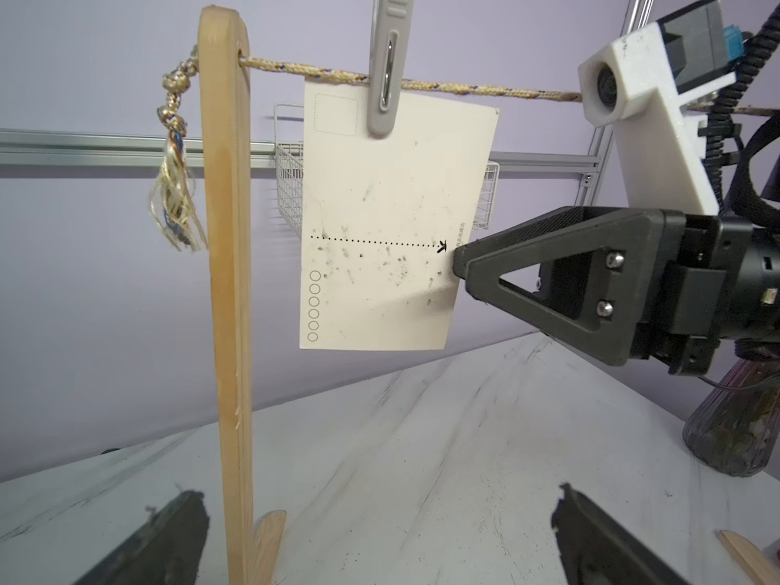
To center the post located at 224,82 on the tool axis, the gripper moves 3 in to the left and 4 in up.
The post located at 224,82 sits 6 in from the gripper's fingertips.
